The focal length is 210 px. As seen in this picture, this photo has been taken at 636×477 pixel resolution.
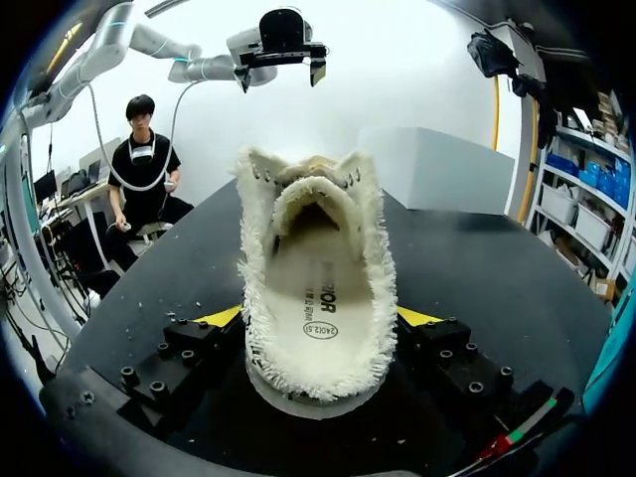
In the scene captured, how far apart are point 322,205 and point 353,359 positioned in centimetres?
9.7

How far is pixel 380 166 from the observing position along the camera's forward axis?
17.58 inches

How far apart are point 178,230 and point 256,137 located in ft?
4.64

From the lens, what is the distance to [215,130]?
1349mm

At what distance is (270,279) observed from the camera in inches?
4.79

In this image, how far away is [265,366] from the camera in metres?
0.07

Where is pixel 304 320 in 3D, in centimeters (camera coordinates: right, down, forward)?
(-0.8, 4.3, 10.2)

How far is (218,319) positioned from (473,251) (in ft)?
0.90

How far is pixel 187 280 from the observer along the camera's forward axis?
157 mm

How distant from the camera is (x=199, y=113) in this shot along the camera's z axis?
1252mm

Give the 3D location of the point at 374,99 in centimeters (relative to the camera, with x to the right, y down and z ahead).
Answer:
(40.6, -101.4, 128.7)

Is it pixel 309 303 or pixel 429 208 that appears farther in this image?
pixel 429 208

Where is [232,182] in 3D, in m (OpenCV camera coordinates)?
(-0.223, -0.137, 0.491)

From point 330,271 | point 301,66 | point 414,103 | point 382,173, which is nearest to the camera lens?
point 330,271

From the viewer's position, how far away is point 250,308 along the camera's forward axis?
8.2 centimetres

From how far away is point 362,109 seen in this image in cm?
133.0

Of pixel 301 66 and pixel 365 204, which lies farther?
pixel 301 66

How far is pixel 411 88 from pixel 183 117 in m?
1.83

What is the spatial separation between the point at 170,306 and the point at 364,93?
165.0 cm

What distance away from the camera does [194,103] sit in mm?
1199

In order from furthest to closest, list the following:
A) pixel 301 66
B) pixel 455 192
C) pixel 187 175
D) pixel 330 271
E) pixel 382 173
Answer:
pixel 187 175, pixel 301 66, pixel 382 173, pixel 455 192, pixel 330 271

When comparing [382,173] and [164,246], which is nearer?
[164,246]

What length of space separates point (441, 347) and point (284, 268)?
10.1 cm
